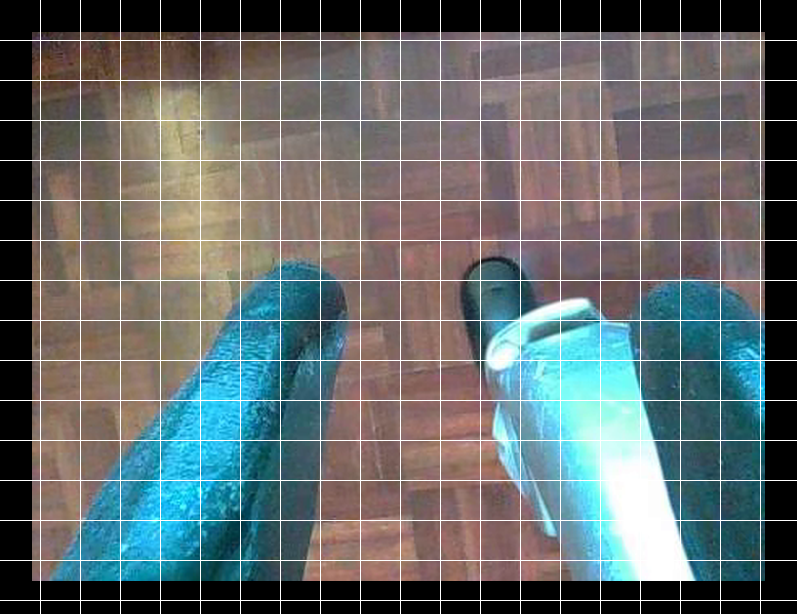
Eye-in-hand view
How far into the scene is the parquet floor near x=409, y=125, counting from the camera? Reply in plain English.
Depth: 652 mm.
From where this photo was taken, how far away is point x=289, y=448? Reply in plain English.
Depth: 69 mm.
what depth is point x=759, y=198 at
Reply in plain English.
The camera is 614 mm from point x=759, y=198.
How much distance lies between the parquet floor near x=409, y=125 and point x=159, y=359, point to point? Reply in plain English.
Estimated: 365 mm.
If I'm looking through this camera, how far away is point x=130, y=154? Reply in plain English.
That's 699 mm.
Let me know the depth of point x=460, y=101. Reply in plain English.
Its depth is about 641 mm.
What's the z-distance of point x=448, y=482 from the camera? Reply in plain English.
703 mm from the camera.
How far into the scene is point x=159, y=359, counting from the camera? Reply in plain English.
728 mm.
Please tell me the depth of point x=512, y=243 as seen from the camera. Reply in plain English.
About 655 mm from the camera.
